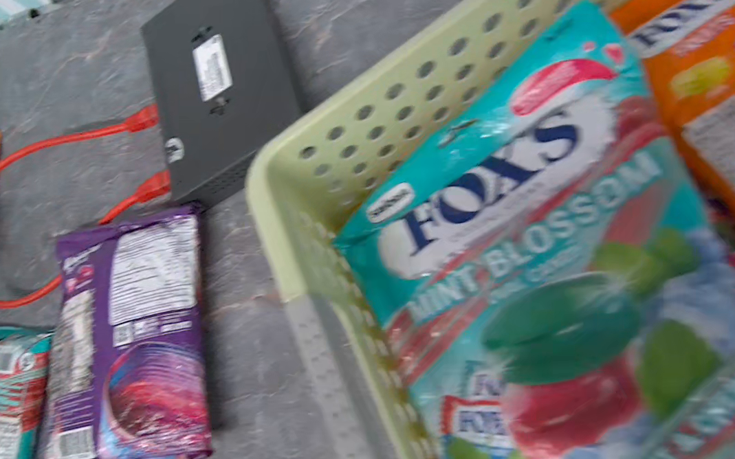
(1) Which is at less depth: the point at 234,422 or the point at 262,155?
Solution: point at 262,155
(2) Which is at less depth: the point at 331,185 or the point at 459,382?
Solution: point at 459,382
(3) Which is at less depth: the point at 179,214 or the point at 454,243?
Solution: point at 454,243
(4) Is the point at 362,317 more than 40 cm from where the picture was taken? True or false?
Solution: False
(5) How far is the point at 234,422 from the point at 362,317? (Unit: cm)
Solution: 11.5
